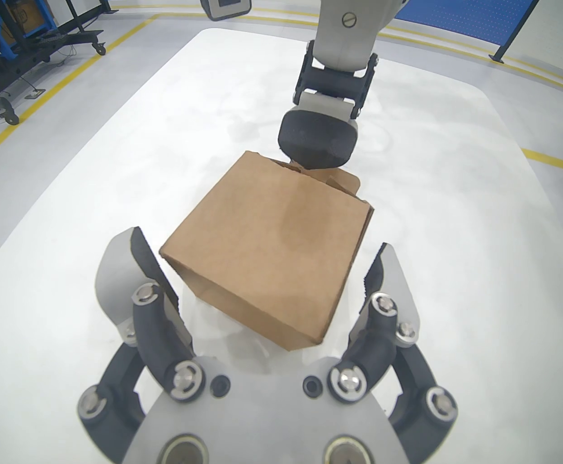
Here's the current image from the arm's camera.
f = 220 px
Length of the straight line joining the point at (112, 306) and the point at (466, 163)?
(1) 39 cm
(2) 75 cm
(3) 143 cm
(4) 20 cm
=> (1)
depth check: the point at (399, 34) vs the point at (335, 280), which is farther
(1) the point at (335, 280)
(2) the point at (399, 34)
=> (2)
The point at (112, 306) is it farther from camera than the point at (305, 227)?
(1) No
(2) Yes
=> (1)
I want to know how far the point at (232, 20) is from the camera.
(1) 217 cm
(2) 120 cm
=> (1)
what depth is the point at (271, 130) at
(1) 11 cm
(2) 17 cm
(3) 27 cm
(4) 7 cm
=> (3)
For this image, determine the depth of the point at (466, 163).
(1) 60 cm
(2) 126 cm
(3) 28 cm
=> (3)
